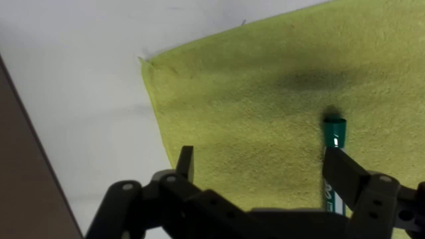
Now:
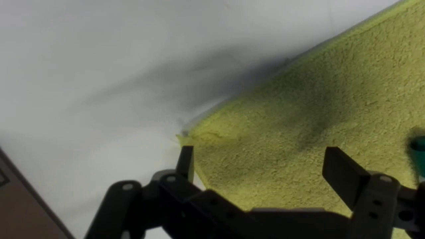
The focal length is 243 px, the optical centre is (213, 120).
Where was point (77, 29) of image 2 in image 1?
out of view
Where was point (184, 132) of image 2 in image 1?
[146, 59]
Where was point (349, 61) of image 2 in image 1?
[293, 36]
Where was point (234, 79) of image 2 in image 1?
[199, 25]
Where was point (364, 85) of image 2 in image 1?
[300, 60]
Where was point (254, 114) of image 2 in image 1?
[207, 60]
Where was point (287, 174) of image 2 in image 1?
[222, 120]
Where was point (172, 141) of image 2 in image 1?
[135, 64]
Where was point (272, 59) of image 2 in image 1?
[234, 17]
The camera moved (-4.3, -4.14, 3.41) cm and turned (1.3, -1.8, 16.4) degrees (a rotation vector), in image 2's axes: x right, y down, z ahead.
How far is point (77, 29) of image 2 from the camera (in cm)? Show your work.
Match in image 1: out of view, so can't triangulate
Depth ≈ 17.3 cm
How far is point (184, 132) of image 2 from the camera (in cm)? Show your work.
Match in image 1: (146, 59)
Lens distortion: small
Corrected for the turn = (146, 59) rotated by (-1.3, 1.8, -16.4) degrees = (141, 85)
Shift in y = 85 − 132 = -47 px
Pixels from centre = 85 − 120 = -35 px
Depth = (focal length × move down − pixels from centre × move ahead) / shift = (243 × (-4.14) − (-35) × 3.41) / (-47) = (-1006.02 − (-119.35)) / (-47) = -886.67 / (-47) = 18.9 cm
